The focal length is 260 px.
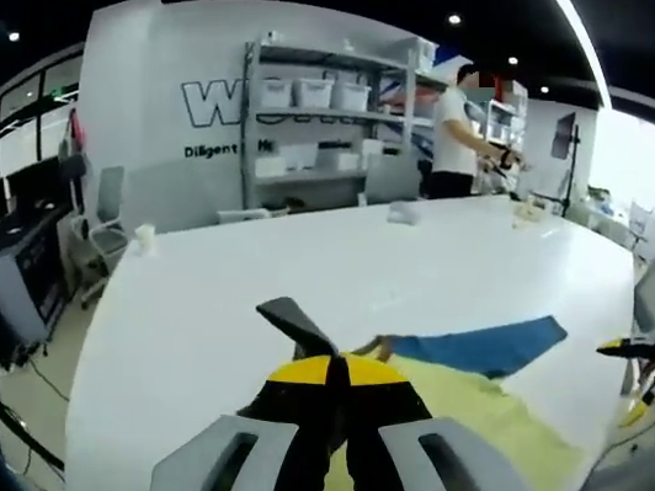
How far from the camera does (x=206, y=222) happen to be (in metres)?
1.169

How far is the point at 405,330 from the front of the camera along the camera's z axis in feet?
1.541

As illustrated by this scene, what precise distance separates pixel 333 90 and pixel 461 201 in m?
1.440

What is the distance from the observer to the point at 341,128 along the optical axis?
8.841 feet

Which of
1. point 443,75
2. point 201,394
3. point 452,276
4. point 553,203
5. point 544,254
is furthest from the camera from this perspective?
point 443,75

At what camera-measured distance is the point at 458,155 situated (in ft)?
4.584

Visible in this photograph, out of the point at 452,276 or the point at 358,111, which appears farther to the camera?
the point at 358,111

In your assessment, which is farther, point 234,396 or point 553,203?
point 553,203

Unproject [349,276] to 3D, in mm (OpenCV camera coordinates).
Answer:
(53, 76, 647)

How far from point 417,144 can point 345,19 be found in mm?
1914

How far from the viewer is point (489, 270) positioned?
2.209 ft

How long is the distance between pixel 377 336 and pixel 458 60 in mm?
4353

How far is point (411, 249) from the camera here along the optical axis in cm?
79.4

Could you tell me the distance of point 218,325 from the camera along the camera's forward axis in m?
0.466

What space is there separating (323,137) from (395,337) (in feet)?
8.433

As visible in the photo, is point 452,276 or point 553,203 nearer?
point 452,276

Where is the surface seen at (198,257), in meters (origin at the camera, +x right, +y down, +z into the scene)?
(-0.378, 0.038, 0.705)

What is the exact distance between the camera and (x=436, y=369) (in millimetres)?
371

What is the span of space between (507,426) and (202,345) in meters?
0.522

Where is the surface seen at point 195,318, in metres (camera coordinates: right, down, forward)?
(-0.274, 0.150, 0.477)

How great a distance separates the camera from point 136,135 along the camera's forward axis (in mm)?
1704

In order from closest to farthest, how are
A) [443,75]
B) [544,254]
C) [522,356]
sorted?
[522,356] < [544,254] < [443,75]

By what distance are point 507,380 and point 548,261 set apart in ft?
2.150
